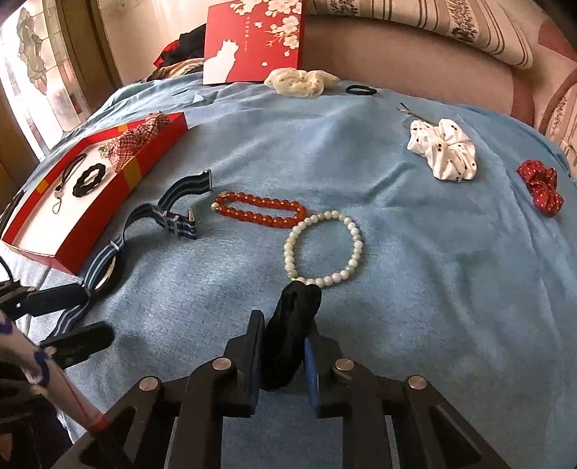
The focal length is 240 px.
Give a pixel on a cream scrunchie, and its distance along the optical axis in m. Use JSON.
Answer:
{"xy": [299, 81], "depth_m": 0.352}

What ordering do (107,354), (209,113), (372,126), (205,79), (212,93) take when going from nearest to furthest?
(107,354) → (372,126) → (209,113) → (212,93) → (205,79)

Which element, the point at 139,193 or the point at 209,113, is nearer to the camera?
the point at 139,193

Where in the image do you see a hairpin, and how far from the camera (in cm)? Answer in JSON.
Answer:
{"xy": [411, 113], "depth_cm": 31.2}

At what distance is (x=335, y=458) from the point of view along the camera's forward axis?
75 millimetres

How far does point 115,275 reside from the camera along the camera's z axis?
0.148m

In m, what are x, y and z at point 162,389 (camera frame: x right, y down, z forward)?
(-0.040, 0.049, 0.057)

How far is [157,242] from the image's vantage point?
168mm

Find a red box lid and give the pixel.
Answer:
[254,38]

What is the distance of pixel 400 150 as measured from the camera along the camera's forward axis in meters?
0.237

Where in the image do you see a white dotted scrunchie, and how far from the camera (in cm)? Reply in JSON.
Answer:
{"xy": [444, 148], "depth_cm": 19.2}

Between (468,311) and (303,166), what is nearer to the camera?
(468,311)

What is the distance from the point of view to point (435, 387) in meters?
0.091

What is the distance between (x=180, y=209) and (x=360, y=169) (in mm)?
167

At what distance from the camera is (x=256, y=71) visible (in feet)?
1.419

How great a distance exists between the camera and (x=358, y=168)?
0.215 m

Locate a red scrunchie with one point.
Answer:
(540, 191)

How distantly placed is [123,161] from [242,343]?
259 mm

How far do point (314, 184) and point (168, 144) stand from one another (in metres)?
0.202

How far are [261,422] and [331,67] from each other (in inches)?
24.52

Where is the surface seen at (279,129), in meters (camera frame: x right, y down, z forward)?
(-0.010, -0.126, 0.270)

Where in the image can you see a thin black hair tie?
[360, 90]

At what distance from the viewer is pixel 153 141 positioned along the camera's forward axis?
235 mm
